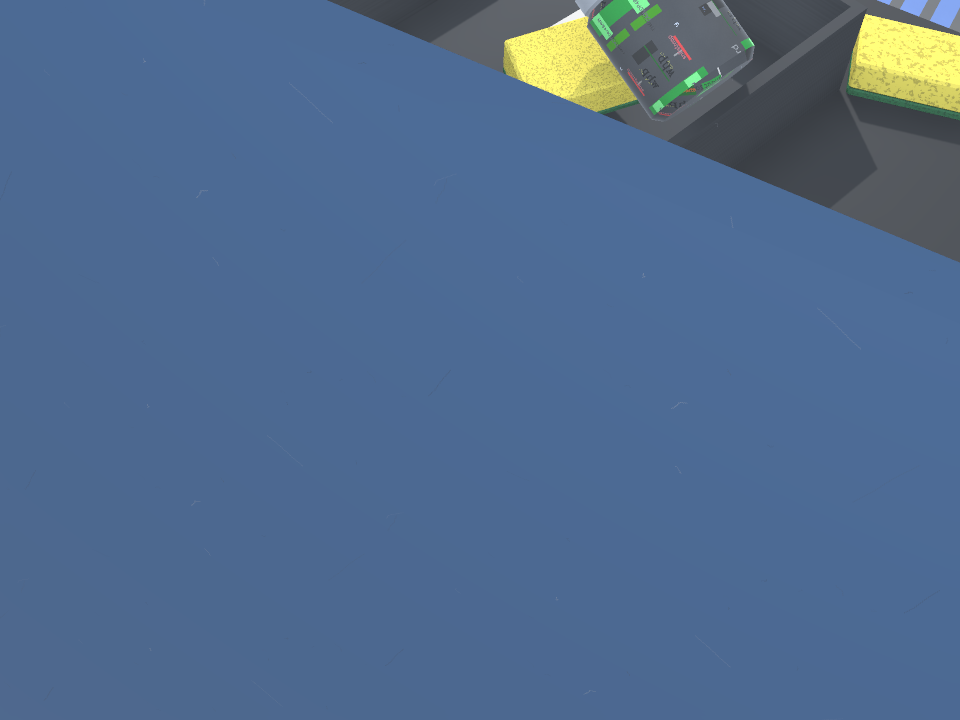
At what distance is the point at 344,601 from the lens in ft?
2.224

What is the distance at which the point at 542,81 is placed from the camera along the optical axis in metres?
1.309

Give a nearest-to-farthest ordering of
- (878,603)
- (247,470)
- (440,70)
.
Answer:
(440,70) < (878,603) < (247,470)

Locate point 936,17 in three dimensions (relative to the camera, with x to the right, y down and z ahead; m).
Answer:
(0.622, -0.467, 2.687)

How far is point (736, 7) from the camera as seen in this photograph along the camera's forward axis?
143.1 centimetres

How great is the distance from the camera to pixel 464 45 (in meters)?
1.392

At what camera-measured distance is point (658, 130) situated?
135.9 centimetres

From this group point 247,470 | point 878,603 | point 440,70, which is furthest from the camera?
point 247,470

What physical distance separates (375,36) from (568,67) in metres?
0.812

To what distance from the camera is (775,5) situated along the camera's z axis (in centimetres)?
140.4

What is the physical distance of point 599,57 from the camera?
1316 mm

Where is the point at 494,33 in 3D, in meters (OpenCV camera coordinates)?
(0.010, -0.233, 1.405)

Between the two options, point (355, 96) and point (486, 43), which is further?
point (486, 43)

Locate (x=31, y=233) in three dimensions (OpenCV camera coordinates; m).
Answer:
(-0.140, -0.040, 0.616)

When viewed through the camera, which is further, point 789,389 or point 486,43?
point 486,43

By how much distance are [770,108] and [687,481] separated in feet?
2.666

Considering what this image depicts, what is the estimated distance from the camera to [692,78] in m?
1.238

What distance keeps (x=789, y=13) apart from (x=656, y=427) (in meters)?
0.910

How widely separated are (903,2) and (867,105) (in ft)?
4.469

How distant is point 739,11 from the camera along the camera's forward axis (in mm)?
1431

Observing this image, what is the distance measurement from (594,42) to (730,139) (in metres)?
0.112

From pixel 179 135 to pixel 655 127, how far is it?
83.9cm

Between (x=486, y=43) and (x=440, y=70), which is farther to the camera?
(x=486, y=43)
